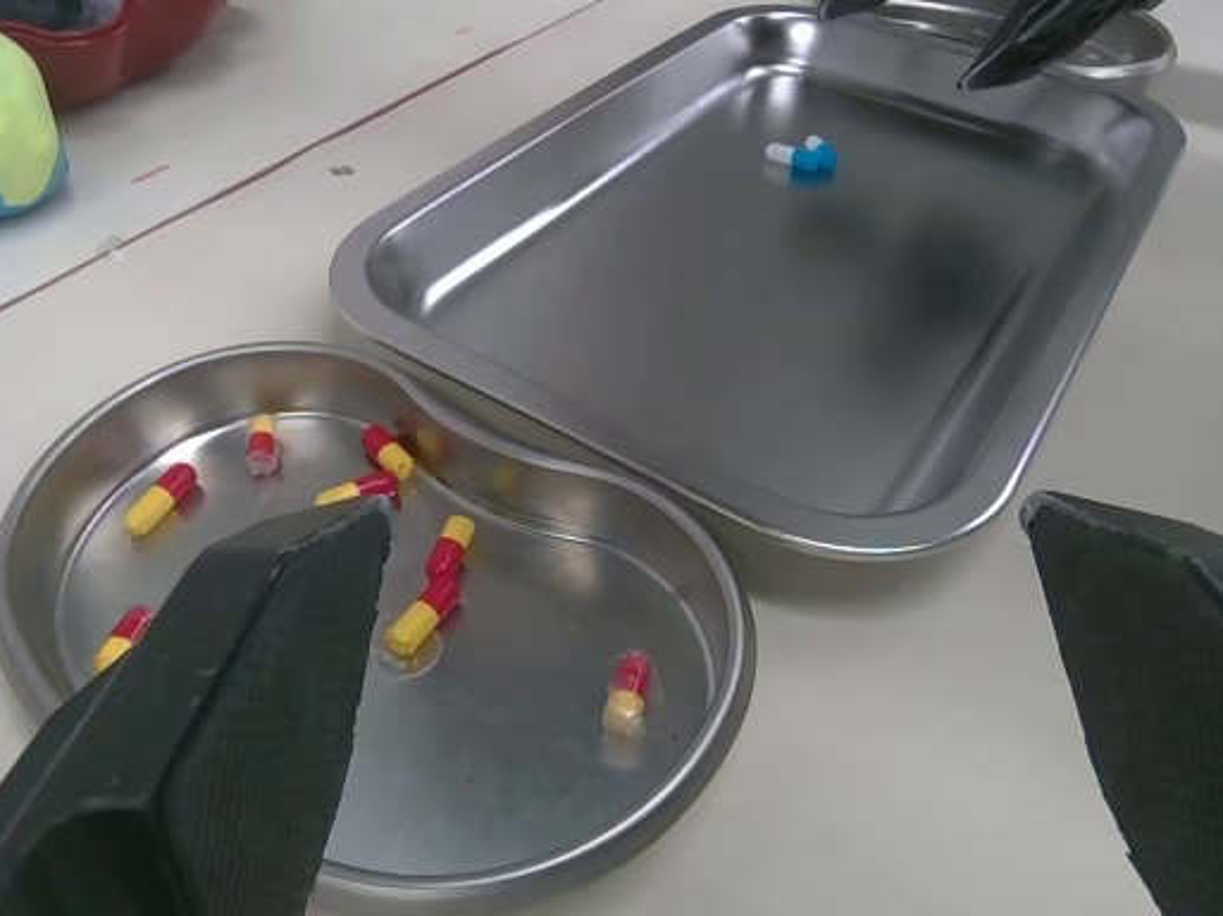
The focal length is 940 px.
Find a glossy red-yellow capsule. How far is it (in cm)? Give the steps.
Pixel: (179, 480)
Opposite edges: (129, 529), (190, 468)
Span in pixels = sqrt((190 - 129)**2 + (529 - 468)**2) = 86 px
True span ~ 2.1 cm
Depth = focal length * true span / span in pixels = 940 * 2.1 / 86 = 23.0 cm
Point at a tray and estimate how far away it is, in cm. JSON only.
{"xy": [835, 361], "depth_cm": 29.3}
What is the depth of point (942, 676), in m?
0.208
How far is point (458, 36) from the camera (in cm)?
46.2
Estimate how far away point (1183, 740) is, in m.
0.074
